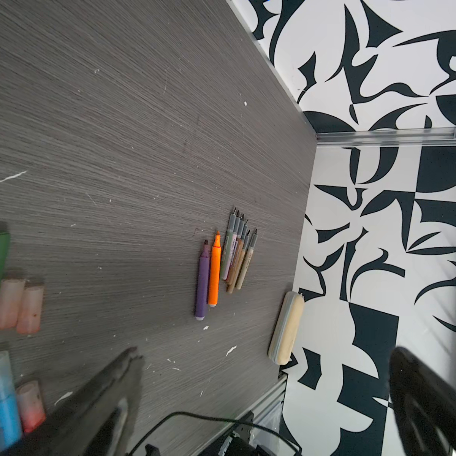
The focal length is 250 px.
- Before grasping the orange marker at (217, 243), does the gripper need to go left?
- Yep.
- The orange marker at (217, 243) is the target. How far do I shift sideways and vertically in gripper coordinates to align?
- Left by 75 millimetres, then down by 145 millimetres.
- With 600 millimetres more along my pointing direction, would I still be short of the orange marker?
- Nope.
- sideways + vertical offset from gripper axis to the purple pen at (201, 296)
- Left by 96 millimetres, then down by 207 millimetres.
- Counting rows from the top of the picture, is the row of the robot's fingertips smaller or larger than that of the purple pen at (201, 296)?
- Larger.
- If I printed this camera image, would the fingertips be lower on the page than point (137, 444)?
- Nope.
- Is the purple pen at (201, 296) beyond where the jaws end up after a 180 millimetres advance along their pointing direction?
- Yep.
